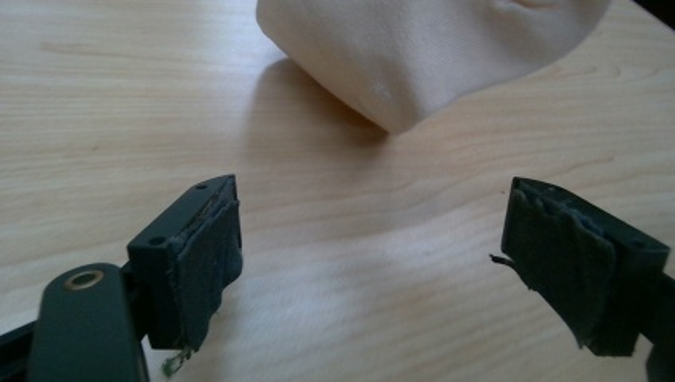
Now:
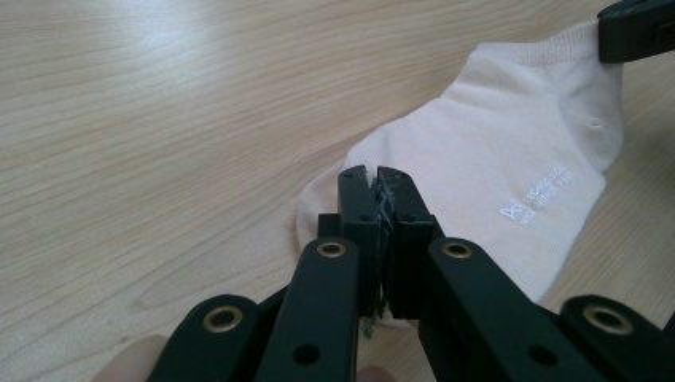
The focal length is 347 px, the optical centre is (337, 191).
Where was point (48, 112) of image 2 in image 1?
[334, 272]
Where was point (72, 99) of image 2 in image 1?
[355, 257]
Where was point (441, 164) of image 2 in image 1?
out of view
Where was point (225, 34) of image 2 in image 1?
[487, 190]
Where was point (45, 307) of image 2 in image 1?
out of view
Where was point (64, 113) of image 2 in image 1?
[349, 277]
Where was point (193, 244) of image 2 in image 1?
out of view
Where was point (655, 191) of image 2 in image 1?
out of view
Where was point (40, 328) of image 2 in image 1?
out of view
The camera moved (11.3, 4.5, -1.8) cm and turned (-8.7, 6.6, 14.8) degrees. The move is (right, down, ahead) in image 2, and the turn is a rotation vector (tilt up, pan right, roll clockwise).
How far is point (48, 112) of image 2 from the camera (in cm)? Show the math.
Same point in image 1: (334, 272)
Lens distortion: small
With the camera's turn undone = (334, 272) rotated by (8.7, -6.6, -14.8) degrees = (309, 222)
Disparity in x = 309 - 48 = 261 px
Pixels from centre = 309 - 337 = -28 px
Depth = (focal length * move right - pixels from centre * move ahead) / disparity = (347 * 11.3 - (-28) * (-1.8)) / 261 = (3921.1 - 50.4) / 261 = 3870.7 / 261 = 14.8 cm
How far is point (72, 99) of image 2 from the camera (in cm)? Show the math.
Same point in image 1: (355, 257)
Lens distortion: small
With the camera's turn undone = (355, 257) rotated by (8.7, -6.6, -14.8) degrees = (325, 202)
Disparity in x = 325 - 72 = 253 px
Pixels from centre = 325 - 337 = -12 px
Depth = (focal length * move right - pixels from centre * move ahead) / disparity = (347 * 11.3 - (-12) * (-1.8)) / 253 = (3921.1 - 21.6) / 253 = 3899.5 / 253 = 15.4 cm
